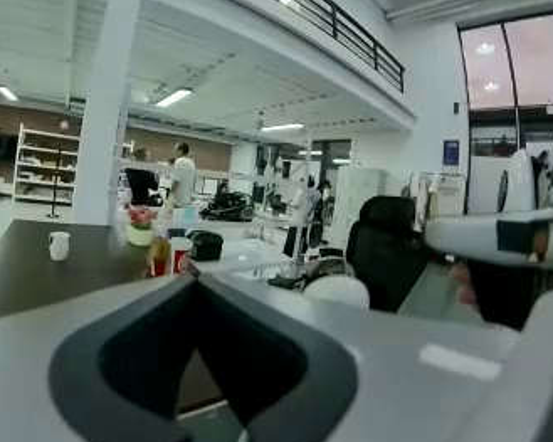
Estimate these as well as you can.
Range to the spot at (397, 190)?
about 5.35 m
Along the viewing direction, how far away is the spot at (64, 263)?
about 0.72 m
The spot at (247, 63) and the spot at (64, 263): distance?
about 2.61 m
Quick one: depth of the spot at (39, 268)?
about 0.62 m
How far into the scene is the spot at (373, 88), counting from the camera?
about 3.41 m
I'd like to know how much farther the spot at (247, 63) is than the spot at (140, 210) from where the camera is.
about 1.39 m
